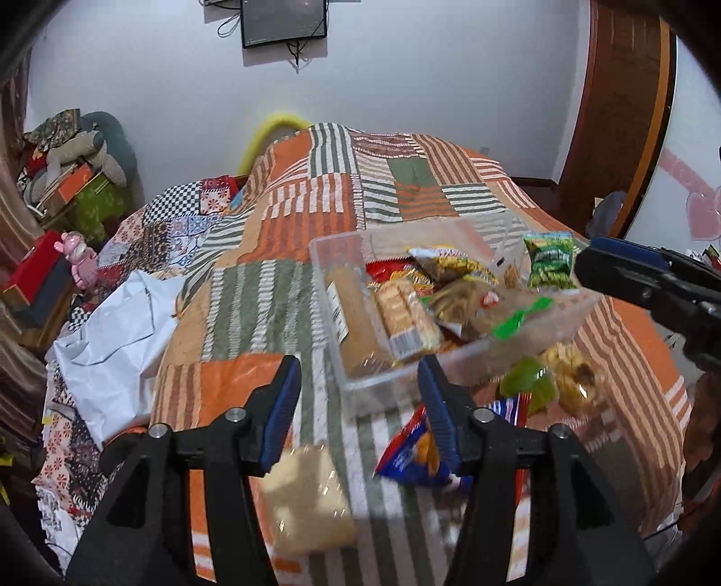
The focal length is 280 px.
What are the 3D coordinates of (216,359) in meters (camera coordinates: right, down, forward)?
(-0.151, 0.072, 0.255)

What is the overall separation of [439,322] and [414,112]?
59.48 inches

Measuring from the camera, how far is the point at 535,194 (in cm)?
176.5

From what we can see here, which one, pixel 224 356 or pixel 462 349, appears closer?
pixel 462 349

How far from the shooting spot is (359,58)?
3.353 feet

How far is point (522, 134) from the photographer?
58.82 inches

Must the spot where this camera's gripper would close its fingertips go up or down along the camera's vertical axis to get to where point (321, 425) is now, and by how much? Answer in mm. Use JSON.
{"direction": "down", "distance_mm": 76}

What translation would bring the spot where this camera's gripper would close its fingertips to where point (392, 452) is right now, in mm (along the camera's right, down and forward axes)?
(22, 80, 43)

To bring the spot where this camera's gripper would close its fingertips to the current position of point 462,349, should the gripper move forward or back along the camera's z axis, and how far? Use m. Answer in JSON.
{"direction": "forward", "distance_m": 0.040}

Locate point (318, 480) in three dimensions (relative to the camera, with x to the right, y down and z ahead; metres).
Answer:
(-0.028, 0.122, 0.146)

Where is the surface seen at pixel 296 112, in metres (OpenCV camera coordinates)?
(-0.335, -0.918, 1.177)

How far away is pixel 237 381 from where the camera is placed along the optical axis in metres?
0.236

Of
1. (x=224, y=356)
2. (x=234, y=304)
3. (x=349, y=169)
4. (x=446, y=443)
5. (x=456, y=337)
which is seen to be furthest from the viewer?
(x=349, y=169)

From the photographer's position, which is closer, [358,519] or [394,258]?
[358,519]

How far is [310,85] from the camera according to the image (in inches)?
42.77

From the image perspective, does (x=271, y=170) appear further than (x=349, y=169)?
Yes

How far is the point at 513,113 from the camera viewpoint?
1365 mm

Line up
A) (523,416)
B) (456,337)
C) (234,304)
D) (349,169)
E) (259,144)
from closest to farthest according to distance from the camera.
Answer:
1. (523,416)
2. (456,337)
3. (234,304)
4. (349,169)
5. (259,144)

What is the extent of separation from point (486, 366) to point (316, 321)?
168 millimetres

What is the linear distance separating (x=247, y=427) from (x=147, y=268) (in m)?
0.763

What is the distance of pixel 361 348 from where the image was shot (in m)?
0.192

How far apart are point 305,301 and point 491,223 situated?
9.21 inches

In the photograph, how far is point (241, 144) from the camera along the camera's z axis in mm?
1218

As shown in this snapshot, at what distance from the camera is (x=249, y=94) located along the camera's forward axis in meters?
1.034

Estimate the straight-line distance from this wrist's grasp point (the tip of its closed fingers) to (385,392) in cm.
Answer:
6.1

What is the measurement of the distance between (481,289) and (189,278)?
1.282ft

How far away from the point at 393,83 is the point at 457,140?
0.570 meters
